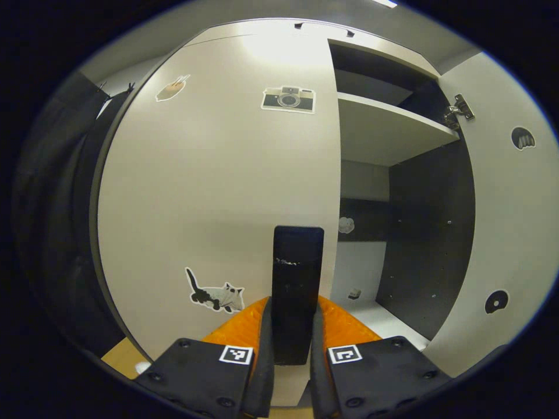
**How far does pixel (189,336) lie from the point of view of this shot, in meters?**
about 0.141 m

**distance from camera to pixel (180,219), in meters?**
about 0.147 m

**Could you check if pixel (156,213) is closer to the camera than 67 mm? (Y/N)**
N

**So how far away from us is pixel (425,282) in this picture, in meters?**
about 0.265 m

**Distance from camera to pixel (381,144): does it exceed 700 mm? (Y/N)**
N

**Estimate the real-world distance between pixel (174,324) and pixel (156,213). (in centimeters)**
about 13.5 cm

